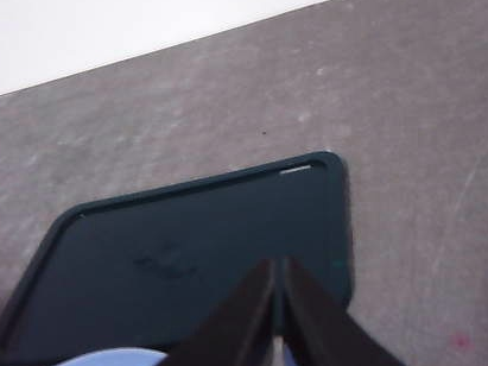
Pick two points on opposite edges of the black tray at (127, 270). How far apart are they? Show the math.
Real size ≈ 26.8 cm
Edges: (9, 302), (348, 227)
Apparent size = √((348 - 9)² + (302 - 227)²) = 347 px
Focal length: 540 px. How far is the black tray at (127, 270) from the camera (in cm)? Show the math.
Distance from the camera = focal length · real size / apparent size = 540 · 26.8 / 347 = 41.7 cm
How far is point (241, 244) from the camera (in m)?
0.392
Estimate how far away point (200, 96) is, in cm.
62.6
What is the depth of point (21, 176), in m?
0.609
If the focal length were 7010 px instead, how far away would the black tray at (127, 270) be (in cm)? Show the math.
Distance from the camera = focal length · real size / apparent size = 7010 · 26.8 / 347 = 541.4 cm
